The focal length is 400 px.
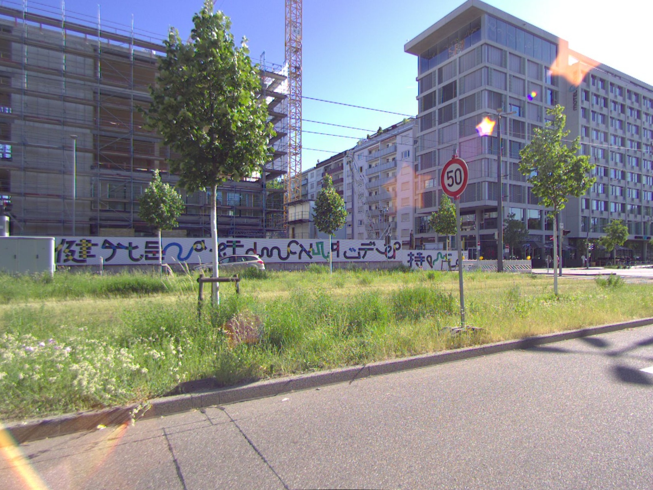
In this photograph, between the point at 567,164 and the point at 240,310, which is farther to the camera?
the point at 567,164

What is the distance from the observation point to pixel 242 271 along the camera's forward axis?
892 inches

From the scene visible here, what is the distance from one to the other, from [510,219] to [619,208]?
109 feet

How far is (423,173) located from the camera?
215ft

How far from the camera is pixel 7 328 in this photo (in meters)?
7.81

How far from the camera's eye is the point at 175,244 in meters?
33.0

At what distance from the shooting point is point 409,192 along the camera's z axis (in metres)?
75.6

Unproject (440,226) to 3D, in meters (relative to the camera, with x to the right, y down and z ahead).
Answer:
(8.77, -1.41, 30.37)

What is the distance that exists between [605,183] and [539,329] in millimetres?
75149

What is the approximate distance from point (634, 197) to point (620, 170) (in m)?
6.40

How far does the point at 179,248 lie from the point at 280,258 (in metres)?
8.36

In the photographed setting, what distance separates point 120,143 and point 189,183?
40025 millimetres

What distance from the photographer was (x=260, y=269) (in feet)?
75.8

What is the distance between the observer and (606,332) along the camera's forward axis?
693 centimetres

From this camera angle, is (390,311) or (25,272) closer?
(390,311)

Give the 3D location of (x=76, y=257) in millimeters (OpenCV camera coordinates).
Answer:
(-18357, 850, 30431)

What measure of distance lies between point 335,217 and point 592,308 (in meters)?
17.8

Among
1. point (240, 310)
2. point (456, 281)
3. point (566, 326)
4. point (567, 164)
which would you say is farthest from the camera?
point (456, 281)

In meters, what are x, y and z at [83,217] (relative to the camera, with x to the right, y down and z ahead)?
(-21.58, -2.31, 36.92)

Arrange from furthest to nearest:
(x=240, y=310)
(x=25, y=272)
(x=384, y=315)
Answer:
1. (x=25, y=272)
2. (x=384, y=315)
3. (x=240, y=310)

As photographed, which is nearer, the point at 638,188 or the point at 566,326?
the point at 566,326

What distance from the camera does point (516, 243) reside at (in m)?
53.1

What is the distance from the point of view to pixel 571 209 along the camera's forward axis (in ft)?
206
